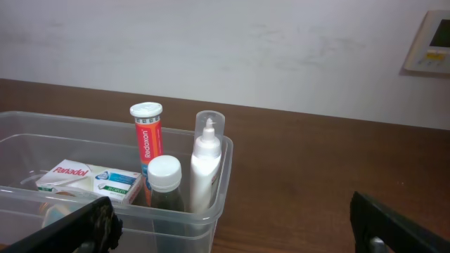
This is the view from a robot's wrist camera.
Query: Can you tell me the distance from the gripper's fingers to the container near x=210, y=210?
Result: 10.0 centimetres
